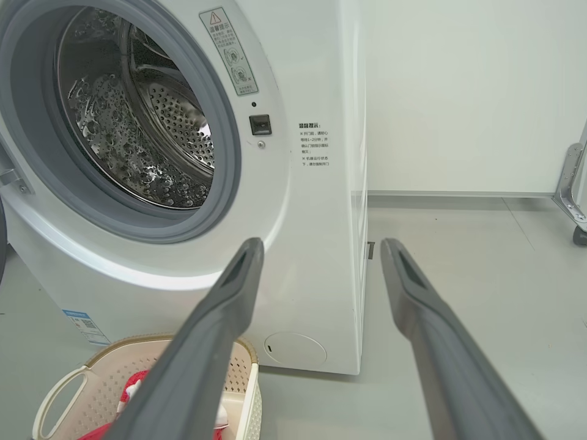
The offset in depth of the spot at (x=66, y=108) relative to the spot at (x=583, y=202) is -42.6 cm.
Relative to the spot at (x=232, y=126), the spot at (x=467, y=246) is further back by 46.7 cm.
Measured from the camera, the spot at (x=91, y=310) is 55.4 cm away.
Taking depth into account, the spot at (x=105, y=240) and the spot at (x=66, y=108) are 20.3 cm apart.
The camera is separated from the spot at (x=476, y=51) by 67.4 cm.
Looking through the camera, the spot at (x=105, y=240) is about 46.8 cm away.
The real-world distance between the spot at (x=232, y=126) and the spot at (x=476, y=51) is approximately 67.5 cm.
